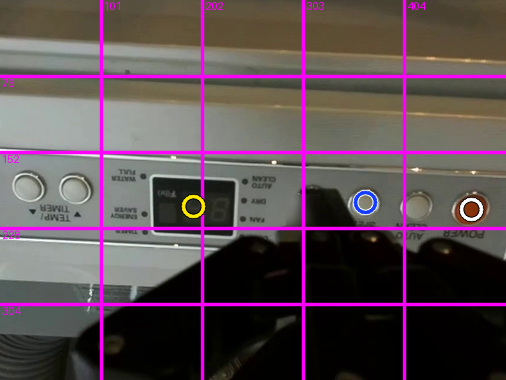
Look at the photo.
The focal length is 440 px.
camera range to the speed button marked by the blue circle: 21 cm
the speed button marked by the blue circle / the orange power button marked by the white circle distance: 5 cm
